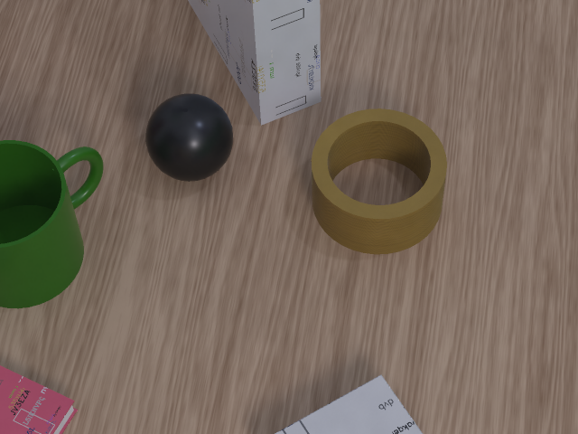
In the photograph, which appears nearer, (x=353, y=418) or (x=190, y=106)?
(x=353, y=418)

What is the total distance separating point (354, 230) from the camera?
3.232 ft

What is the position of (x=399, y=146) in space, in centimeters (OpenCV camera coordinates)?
(8.4, -5.4, 103.3)

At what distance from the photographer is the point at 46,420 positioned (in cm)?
92.2

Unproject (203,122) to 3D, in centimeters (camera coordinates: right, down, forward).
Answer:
(-6.3, -7.0, 99.9)

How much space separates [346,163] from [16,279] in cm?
26.8

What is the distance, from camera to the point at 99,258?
101.1 centimetres

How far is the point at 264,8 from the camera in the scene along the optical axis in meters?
0.965

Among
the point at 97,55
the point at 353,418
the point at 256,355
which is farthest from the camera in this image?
the point at 97,55

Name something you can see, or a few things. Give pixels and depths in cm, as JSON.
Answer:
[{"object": "ball", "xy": [189, 136], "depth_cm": 99.5}]

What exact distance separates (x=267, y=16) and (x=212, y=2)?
10.6 centimetres

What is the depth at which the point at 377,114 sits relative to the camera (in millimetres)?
1018

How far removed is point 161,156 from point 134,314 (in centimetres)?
11.9

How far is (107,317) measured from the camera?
3.223ft

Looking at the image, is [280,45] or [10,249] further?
[280,45]

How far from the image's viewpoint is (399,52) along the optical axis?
1.112m

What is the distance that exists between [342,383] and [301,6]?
273mm

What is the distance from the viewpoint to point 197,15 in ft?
3.733
